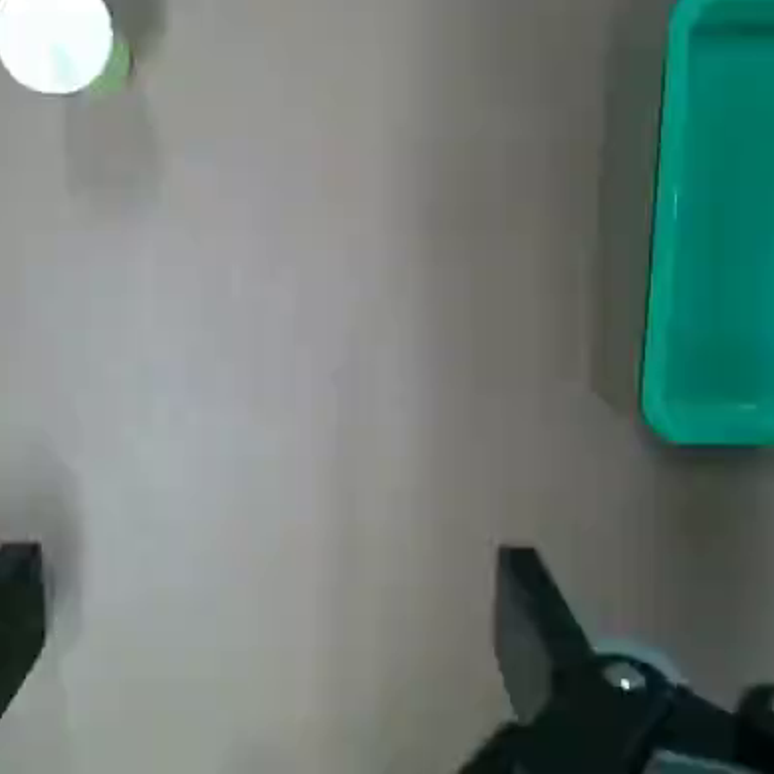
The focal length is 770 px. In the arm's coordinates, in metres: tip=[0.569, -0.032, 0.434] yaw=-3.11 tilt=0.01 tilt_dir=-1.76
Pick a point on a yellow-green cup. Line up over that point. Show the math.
Yellow-green cup: at (54, 30)
Spot straight below the gripper: (312, 311)
Error right in the image ≈ -0.159 m
Error up in the image ≈ 0.188 m
Image right, in the arm's axes = (cos(yaw), sin(yaw)) = (cos(-3.11), sin(-3.11)) = (-1.000, -0.032)
Image up, in the arm's axes = (-sin(yaw), cos(yaw)) = (0.032, -1.000)
Move = error right × image right + error up × image up = -0.159 × (-1.000, -0.032) + 0.188 × (0.032, -1.000) = (0.165, -0.183) m
Target = tip + move = (0.569, -0.032) + (0.165, -0.183) = (0.734, -0.215) m
Distance to move = √(0.165² + (-0.183)²) = 0.246 m
Lined up already (within 0.02 m)? 0.246 ≥ 0.02, so no
